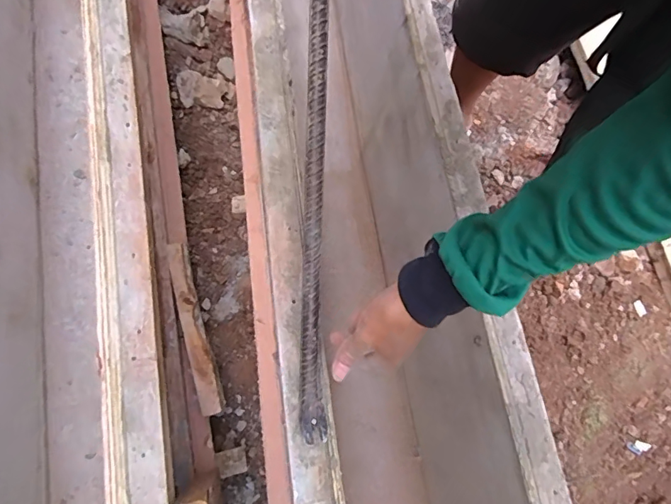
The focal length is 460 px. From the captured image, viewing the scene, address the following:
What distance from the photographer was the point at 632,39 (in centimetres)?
44.5

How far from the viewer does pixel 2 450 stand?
626 mm

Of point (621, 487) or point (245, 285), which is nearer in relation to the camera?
point (245, 285)

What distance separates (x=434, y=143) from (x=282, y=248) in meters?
0.273

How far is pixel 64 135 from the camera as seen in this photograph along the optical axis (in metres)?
0.905

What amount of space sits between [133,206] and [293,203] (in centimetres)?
20.1

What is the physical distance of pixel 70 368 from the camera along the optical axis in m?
0.779

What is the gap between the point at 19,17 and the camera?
91.7 cm

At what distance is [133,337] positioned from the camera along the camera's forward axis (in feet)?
1.713

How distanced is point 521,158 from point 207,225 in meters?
0.825

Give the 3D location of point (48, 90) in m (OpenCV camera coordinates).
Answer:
(-0.585, -0.329, 0.929)

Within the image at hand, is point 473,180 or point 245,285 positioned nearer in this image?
point 473,180

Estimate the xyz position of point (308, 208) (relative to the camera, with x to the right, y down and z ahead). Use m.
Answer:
(-0.027, -0.044, 0.467)

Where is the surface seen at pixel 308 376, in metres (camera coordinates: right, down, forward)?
(-0.028, 0.128, 0.468)

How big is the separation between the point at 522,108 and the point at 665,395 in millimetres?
852

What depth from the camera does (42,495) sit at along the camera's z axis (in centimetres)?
69.6

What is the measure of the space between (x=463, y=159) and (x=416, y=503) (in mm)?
542

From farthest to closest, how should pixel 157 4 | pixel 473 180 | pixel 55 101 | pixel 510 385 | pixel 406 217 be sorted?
1. pixel 157 4
2. pixel 55 101
3. pixel 406 217
4. pixel 473 180
5. pixel 510 385

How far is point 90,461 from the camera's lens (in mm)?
739

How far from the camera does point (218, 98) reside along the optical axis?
3.597 feet

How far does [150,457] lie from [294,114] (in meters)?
0.444

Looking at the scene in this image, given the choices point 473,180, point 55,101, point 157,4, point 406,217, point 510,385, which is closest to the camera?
point 510,385

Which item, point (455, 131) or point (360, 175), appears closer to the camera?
point (455, 131)
